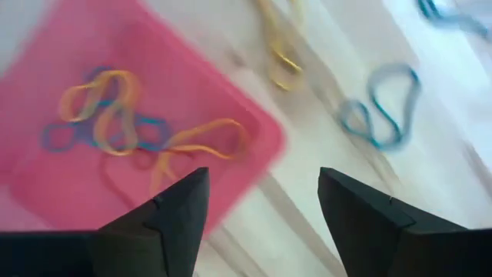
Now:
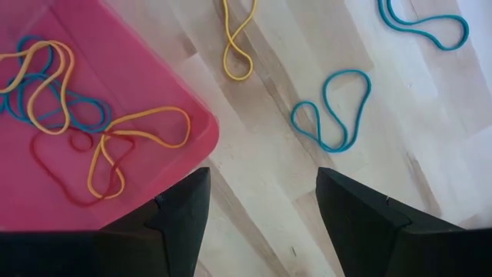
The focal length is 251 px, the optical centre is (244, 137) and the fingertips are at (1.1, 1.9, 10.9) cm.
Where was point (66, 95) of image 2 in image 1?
[134, 118]
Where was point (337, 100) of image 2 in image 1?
[385, 97]
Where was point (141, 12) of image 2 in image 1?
[192, 34]
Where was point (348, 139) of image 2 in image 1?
[401, 134]
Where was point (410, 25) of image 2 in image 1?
[456, 21]
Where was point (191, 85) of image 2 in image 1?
[242, 97]
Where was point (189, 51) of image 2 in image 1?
[239, 65]
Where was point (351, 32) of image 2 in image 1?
[394, 32]
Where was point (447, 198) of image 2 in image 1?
out of view
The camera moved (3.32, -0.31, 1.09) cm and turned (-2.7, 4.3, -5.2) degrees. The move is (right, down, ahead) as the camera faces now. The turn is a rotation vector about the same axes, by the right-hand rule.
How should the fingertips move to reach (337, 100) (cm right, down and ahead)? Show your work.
In image 1: (385, 97)
Lens distortion: small
Without the rotation = (385, 97) rotated by (2.7, -4.3, 5.2) degrees = (366, 98)
Shift in x = 366 - 337 = 29 px
Pixels from centre = 366 - 244 = 122 px
Depth = (focal length * move right - pixels from centre * move ahead) / shift = (251 * 3.32 - 122 * 1.09) / 29 = (833.32 - 132.98) / 29 = 700.34 / 29 = 24.1 cm
Right of the camera = (x - centre x) * depth / focal length = (337 - 244) * 24.1 / 251 = 8.9 cm
Down from the camera = (y - centre y) * depth / focal length = (100 - 137) * 24.1 / 251 = -3.6 cm
From the fingertips = (right, down, depth) - fingertips = (8.9, -3.6, 24.1) - (1.1, 1.9, 10.9) = (7.8, -5.5, 13.2) cm
If I closed now, would that point be between the fingertips? no
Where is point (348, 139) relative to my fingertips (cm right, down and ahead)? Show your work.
In image 1: (401, 134)
Lens distortion: small
Without the rotation = (401, 134) rotated by (2.7, -4.3, 5.2) degrees = (376, 135)
Shift in x = 376 - 348 = 28 px
Pixels from centre = 376 - 244 = 132 px
Depth = (focal length * move right - pixels from centre * move ahead) / shift = (251 * 3.32 - 132 * 1.09) / 28 = (833.32 - 143.88) / 28 = 689.44 / 28 = 24.6 cm
Right of the camera = (x - centre x) * depth / focal length = (348 - 244) * 24.6 / 251 = 10.2 cm
Down from the camera = (y - centre y) * depth / focal length = (139 - 137) * 24.6 / 251 = 0.2 cm
From the fingertips = (right, down, depth) - fingertips = (10.2, 0.2, 24.6) - (1.1, 1.9, 10.9) = (9.1, -1.7, 13.7) cm
If I closed now, would that point be between the fingertips? no
